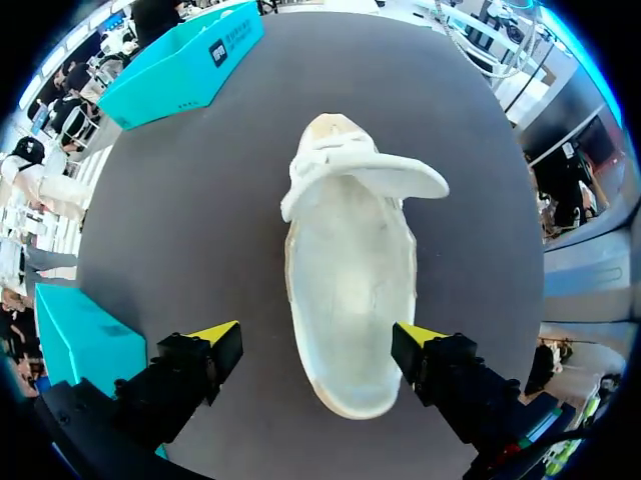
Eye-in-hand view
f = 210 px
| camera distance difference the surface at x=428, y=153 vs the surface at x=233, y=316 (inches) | 1.4 |
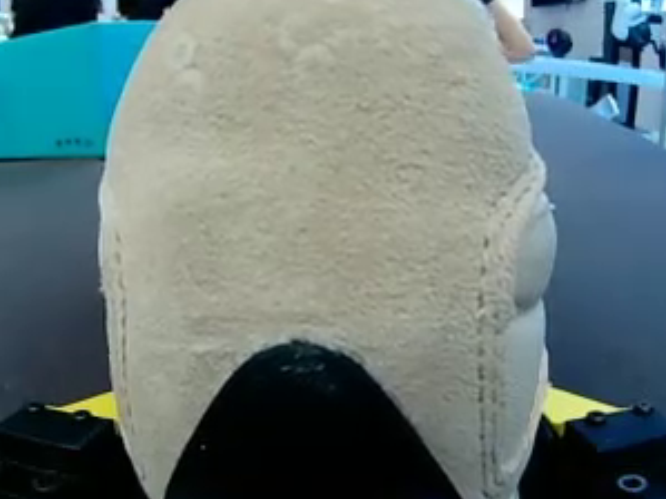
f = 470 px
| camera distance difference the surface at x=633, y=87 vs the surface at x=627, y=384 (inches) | 94.6 |
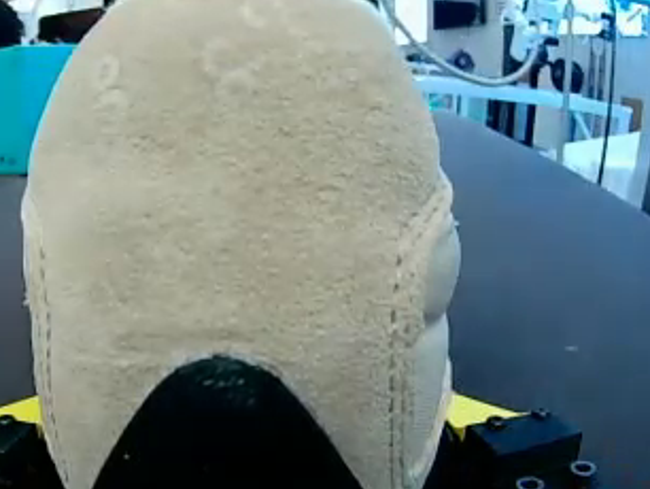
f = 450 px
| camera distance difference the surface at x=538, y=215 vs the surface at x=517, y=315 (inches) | 5.8 |
